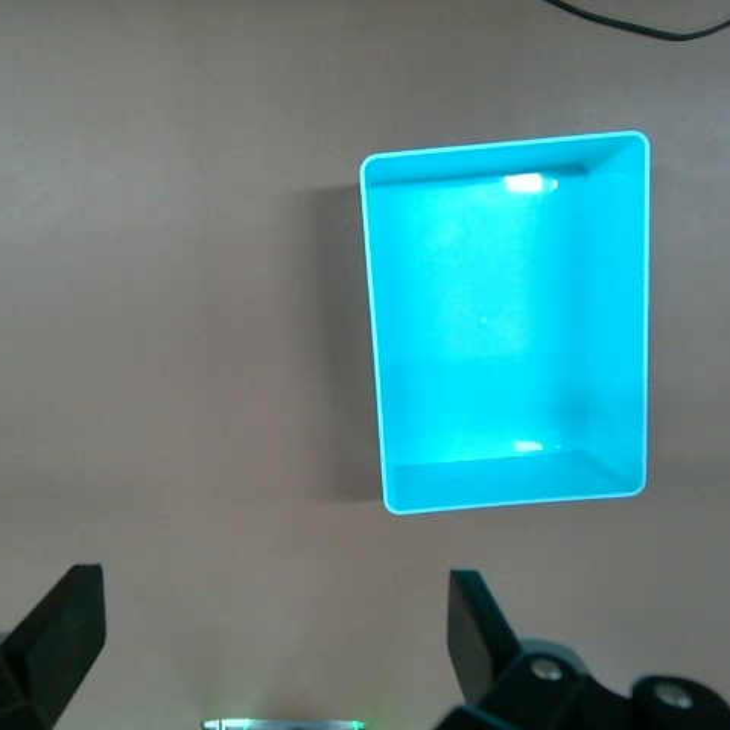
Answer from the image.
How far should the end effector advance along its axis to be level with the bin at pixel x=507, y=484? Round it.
38 centimeters.

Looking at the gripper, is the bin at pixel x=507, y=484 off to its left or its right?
Right.

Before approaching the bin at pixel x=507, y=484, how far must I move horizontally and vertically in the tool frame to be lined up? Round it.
Right 19 centimeters, down 10 centimeters.

